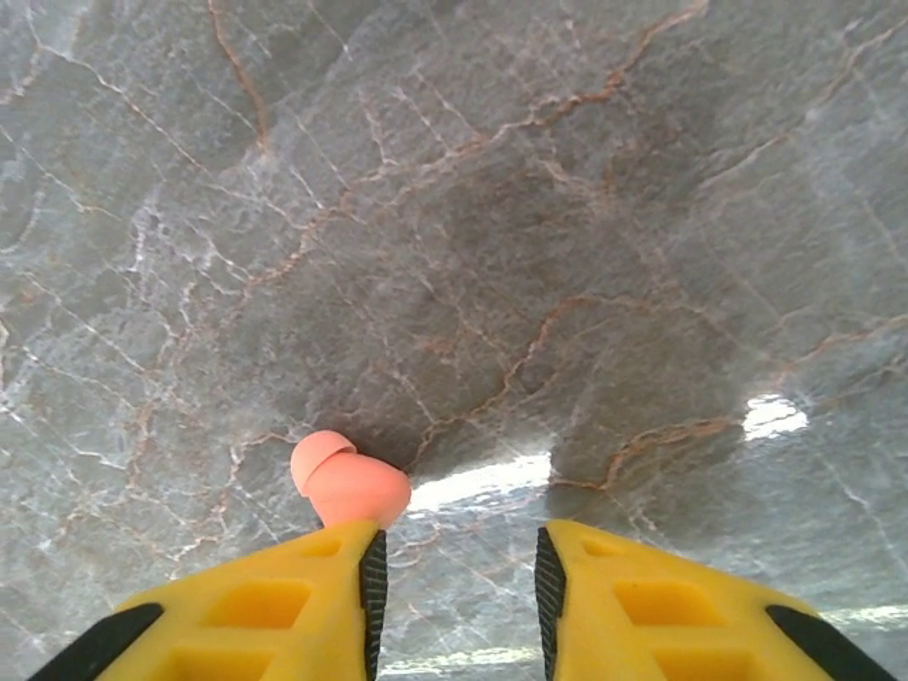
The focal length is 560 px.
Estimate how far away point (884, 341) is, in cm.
7.7
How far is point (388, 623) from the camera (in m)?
0.119
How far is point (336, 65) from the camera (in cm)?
8.3
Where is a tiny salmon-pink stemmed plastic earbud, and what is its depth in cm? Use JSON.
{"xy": [348, 485], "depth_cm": 9.9}
